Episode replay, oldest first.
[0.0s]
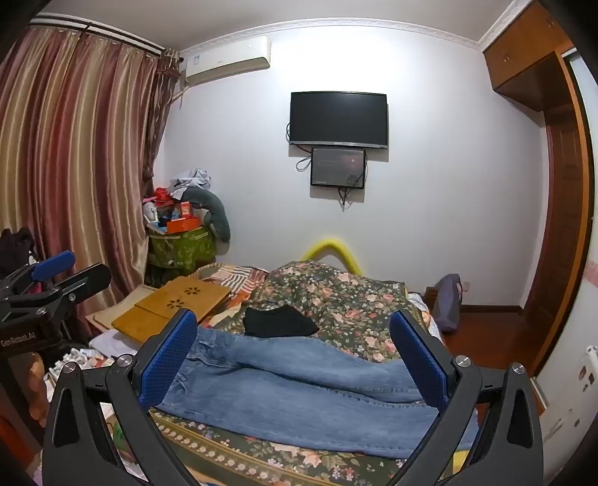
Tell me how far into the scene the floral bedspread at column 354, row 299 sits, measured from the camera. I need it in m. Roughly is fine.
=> roughly 0.9 m
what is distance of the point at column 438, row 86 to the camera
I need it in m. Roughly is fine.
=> roughly 1.2 m
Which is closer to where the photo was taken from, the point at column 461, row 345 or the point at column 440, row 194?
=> the point at column 461, row 345
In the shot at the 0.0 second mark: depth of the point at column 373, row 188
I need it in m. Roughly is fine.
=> roughly 1.6 m
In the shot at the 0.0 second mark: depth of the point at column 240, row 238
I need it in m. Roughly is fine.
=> roughly 2.0 m
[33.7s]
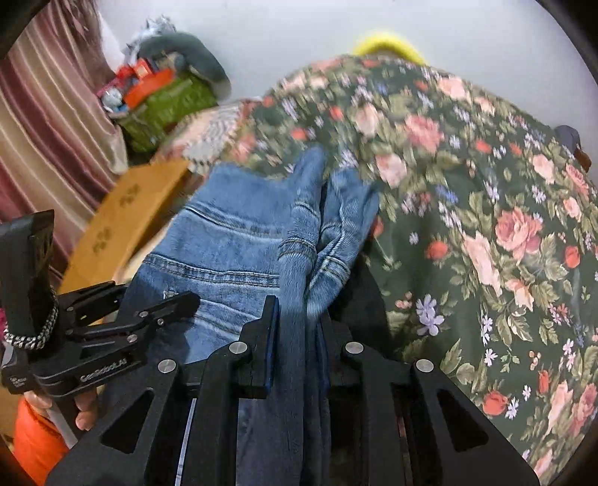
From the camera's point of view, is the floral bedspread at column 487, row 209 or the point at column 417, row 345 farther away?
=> the floral bedspread at column 487, row 209
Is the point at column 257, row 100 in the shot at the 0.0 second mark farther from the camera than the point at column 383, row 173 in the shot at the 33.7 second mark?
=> yes
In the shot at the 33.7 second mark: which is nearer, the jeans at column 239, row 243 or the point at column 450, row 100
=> the jeans at column 239, row 243
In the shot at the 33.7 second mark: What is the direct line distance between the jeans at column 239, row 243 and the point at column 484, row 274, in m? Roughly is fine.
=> roughly 0.2 m
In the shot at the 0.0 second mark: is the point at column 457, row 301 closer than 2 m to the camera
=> yes
